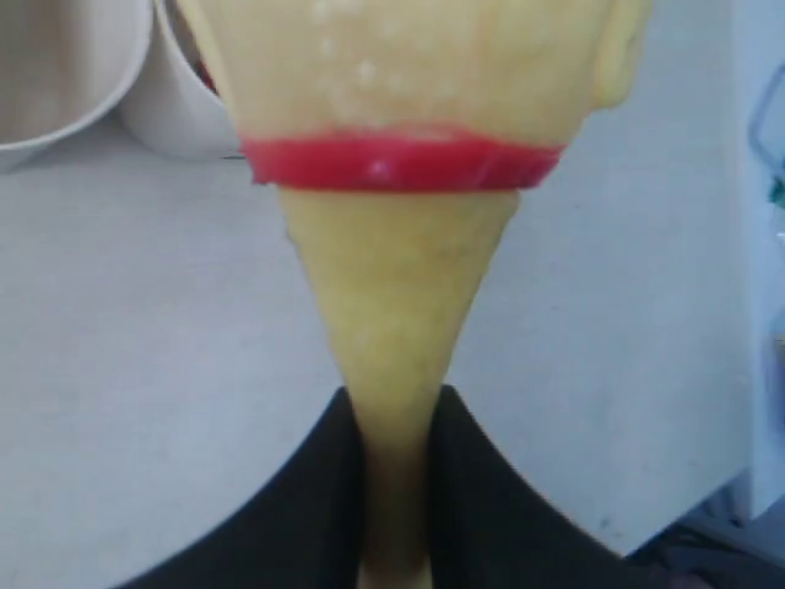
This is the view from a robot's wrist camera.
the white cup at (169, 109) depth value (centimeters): 27.6
